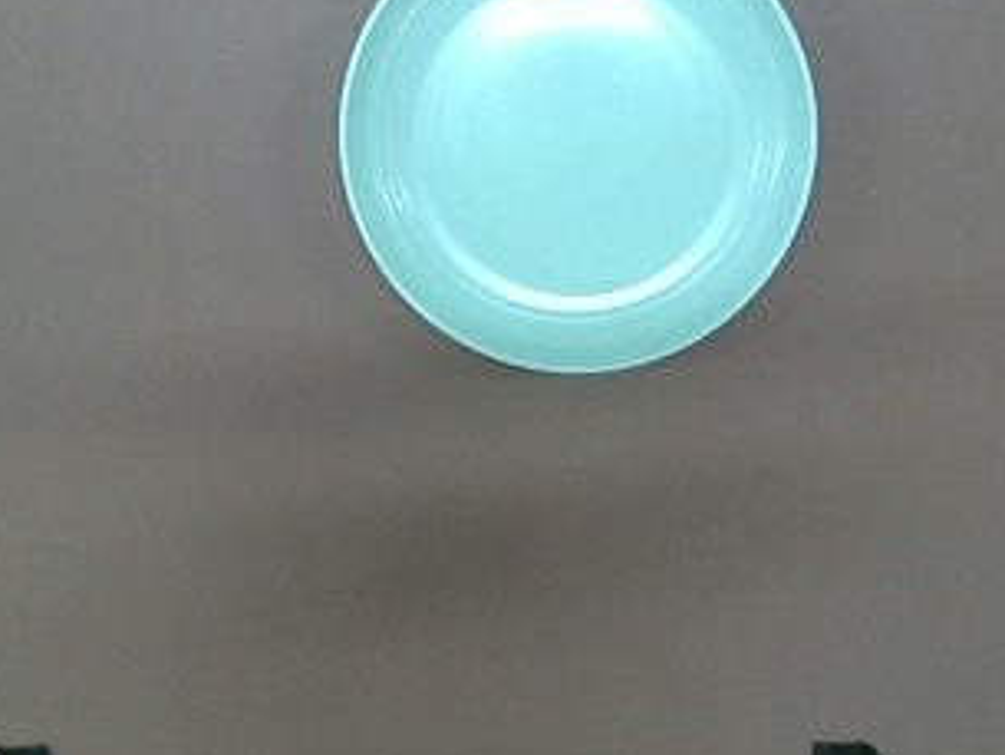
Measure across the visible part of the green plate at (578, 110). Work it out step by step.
True size ~ 19.6 cm
Edges: (341, 133), (815, 133)
Apparent size = 815 - 341 = 474 px
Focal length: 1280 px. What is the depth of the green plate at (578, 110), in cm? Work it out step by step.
Depth = focal length * true size / apparent size = 1280 * 19.6 / 474 = 52.9 cm
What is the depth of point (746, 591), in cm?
58.4
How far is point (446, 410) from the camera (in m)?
0.569
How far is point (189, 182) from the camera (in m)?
0.552
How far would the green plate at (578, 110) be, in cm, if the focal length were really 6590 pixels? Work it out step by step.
Depth = focal length * true size / apparent size = 6590 * 19.6 / 474 = 272.5 cm
